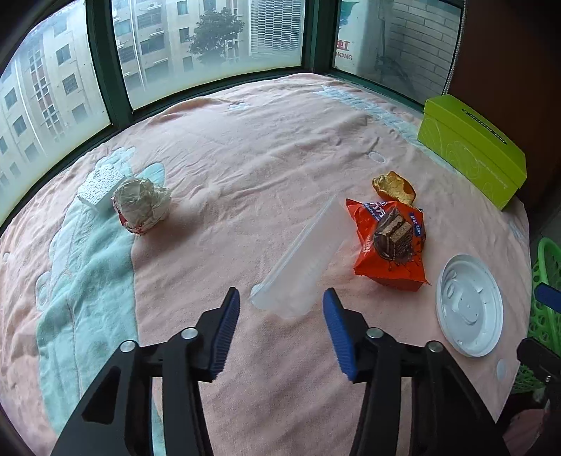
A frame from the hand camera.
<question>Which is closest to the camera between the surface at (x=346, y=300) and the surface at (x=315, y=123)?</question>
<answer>the surface at (x=346, y=300)</answer>
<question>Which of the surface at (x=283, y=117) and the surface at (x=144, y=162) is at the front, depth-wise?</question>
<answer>the surface at (x=144, y=162)</answer>
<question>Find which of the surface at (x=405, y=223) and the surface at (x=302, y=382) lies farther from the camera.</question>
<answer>the surface at (x=405, y=223)</answer>
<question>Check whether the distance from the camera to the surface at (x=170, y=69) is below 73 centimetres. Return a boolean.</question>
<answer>true</answer>
